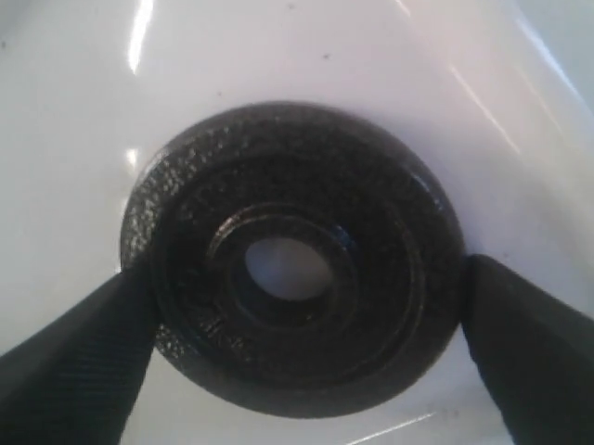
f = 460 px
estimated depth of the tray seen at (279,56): 4.6 inches.
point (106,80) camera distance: 4.9 inches.
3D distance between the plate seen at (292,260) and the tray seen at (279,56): 2.1 inches.
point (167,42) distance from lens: 4.7 inches.
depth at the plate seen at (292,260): 4.9 inches.
